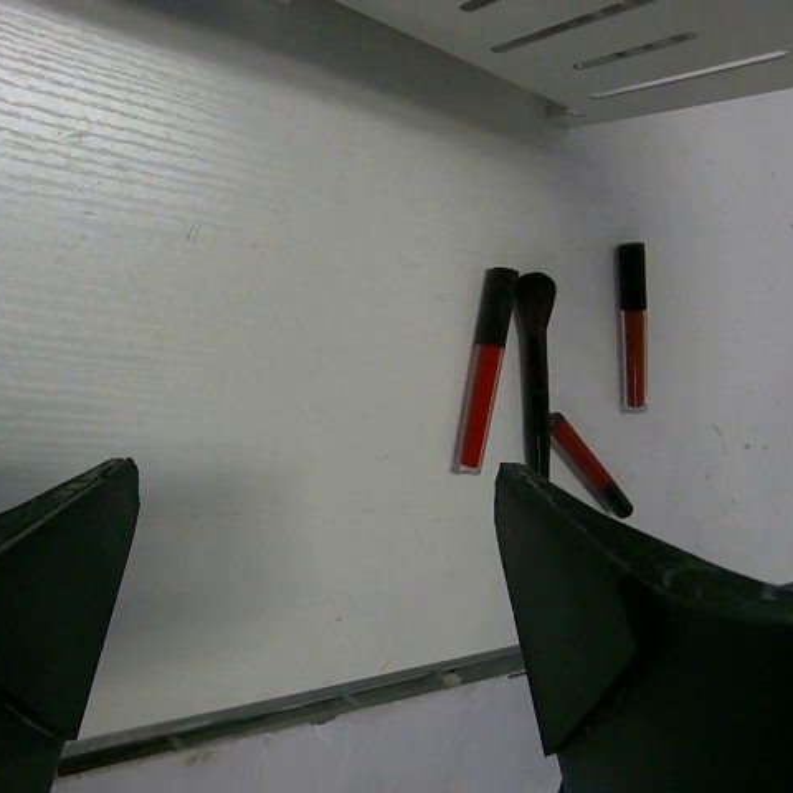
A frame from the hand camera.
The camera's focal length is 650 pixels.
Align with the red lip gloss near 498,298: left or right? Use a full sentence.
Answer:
To center on the red lip gloss near 498,298, the arm must translate right.
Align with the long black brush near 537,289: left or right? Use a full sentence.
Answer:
To center on the long black brush near 537,289, the arm must translate right.
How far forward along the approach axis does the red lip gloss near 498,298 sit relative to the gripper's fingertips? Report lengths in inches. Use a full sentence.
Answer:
The forward distance from the fingertips along the tool axis to the red lip gloss near 498,298 is 6.3 in.
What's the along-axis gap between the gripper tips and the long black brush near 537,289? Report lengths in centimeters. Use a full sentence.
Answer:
Measured along the approach axis, the fingertips are short of the long black brush near 537,289 by 17.5 cm.
